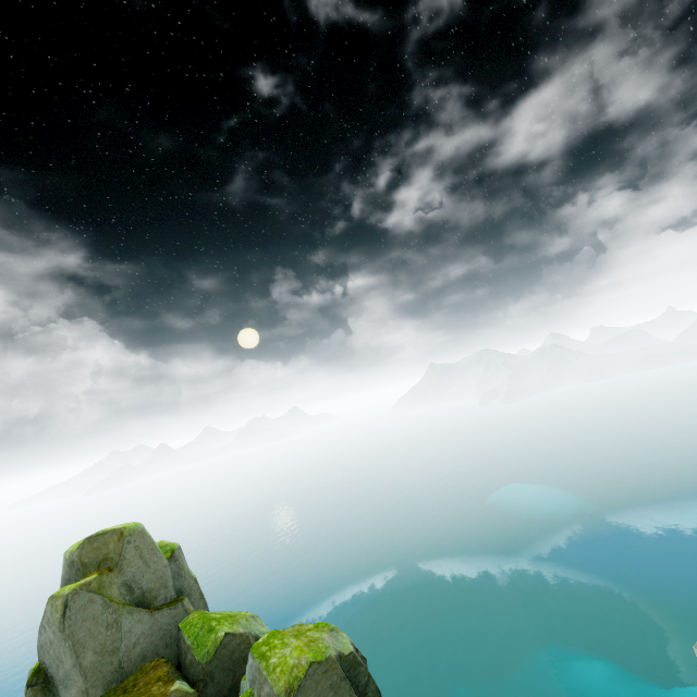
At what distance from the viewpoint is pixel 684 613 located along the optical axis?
49.8 m

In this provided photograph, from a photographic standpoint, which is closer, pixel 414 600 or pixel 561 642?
pixel 561 642

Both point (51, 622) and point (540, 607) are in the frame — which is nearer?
point (51, 622)

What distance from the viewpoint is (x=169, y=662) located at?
31.2 ft

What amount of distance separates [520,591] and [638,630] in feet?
64.7

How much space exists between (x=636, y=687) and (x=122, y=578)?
177ft

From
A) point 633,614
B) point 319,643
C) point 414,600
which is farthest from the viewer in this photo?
point 414,600

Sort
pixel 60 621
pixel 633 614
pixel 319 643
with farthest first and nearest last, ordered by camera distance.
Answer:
pixel 633 614
pixel 60 621
pixel 319 643

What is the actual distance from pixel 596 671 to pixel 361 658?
4918cm

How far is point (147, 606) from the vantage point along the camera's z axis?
35.4 feet

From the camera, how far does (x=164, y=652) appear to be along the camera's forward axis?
10383mm

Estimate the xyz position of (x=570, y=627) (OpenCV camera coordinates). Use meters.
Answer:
(35.81, 45.14, 56.31)

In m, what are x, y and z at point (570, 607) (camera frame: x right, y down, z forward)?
(37.66, 43.95, 59.22)

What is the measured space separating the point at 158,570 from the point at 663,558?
8338 cm

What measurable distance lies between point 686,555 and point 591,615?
20751mm

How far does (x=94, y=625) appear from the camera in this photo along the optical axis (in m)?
9.40

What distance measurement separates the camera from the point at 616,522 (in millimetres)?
74125

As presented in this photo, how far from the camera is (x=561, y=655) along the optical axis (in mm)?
43781

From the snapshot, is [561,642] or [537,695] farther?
[561,642]

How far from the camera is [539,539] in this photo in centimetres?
7744

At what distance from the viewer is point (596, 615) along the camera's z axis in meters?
55.1

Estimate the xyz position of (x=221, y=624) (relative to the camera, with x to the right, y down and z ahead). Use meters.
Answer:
(-3.66, 7.97, 10.06)

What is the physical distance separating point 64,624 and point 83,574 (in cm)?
136
